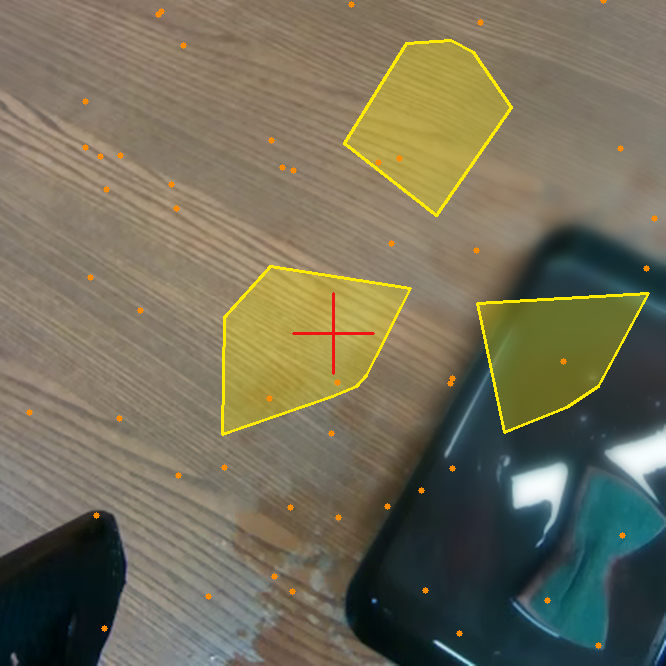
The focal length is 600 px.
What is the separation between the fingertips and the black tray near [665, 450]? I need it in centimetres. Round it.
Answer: 32 centimeters
